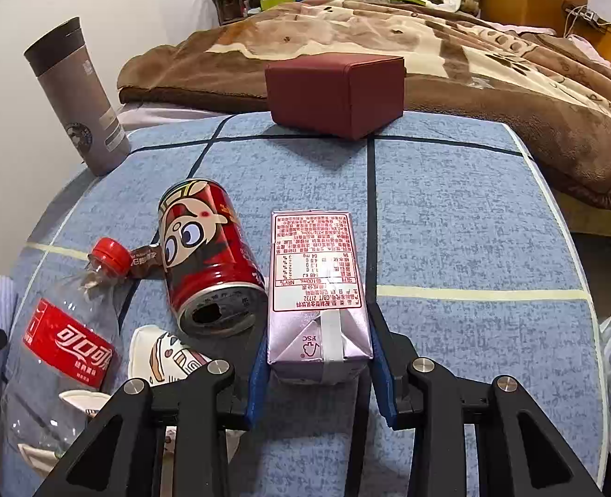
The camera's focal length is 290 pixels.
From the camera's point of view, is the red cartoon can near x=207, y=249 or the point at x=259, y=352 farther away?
The red cartoon can near x=207, y=249
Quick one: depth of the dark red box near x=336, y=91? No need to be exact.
199mm
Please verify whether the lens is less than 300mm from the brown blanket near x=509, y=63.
Nope
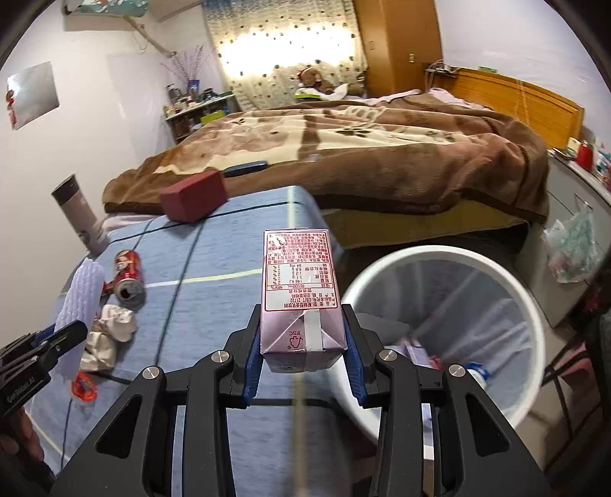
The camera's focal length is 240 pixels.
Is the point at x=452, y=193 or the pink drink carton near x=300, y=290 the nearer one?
The pink drink carton near x=300, y=290
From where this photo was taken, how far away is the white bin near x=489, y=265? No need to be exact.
219mm
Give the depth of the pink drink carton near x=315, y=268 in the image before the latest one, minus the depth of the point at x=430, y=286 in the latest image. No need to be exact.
-179mm
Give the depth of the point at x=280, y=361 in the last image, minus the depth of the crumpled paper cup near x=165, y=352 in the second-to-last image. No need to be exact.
-29mm
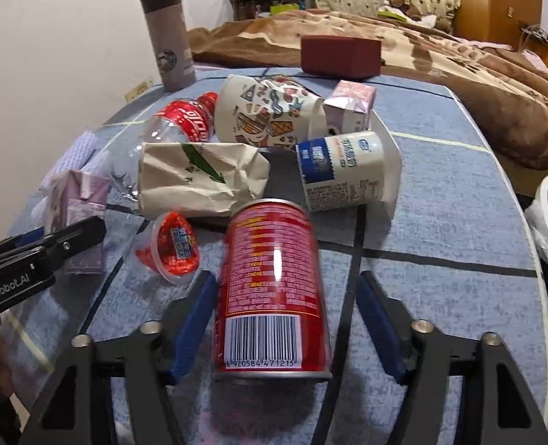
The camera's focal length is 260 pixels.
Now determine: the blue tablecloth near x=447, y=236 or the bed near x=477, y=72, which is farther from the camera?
The bed
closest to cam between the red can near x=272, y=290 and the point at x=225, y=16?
The red can near x=272, y=290
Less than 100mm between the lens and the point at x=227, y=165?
Nope
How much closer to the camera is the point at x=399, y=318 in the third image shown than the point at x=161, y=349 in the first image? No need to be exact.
48mm
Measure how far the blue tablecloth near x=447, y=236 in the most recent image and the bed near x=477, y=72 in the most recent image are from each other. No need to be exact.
864mm
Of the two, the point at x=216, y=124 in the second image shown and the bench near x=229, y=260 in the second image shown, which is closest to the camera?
The bench near x=229, y=260 in the second image shown
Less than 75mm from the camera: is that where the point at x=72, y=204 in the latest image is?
Nope
